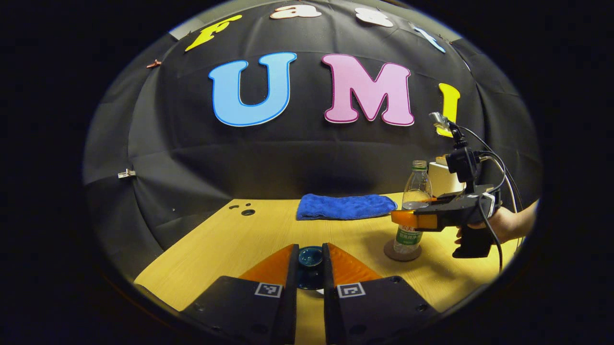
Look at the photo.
What's the distance from my viewpoint to the point at pixel <310, 257>? 11.4 centimeters
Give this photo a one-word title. Grippers
How much distance separates the camera from the point at pixel <389, 252>? 26.3 centimeters
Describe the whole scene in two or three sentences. A fisheye view shows a light wooden table with a folded blue cloth, a clear bottle and a small dark blue round object between the jaws of a gripper. On the right, a hand holds another gripper device up to the bottle. Behind the table hangs a black cloth decorated with colourful letters.
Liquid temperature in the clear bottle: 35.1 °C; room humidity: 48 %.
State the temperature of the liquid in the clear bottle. 35.1 °C
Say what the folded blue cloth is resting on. The light wooden table
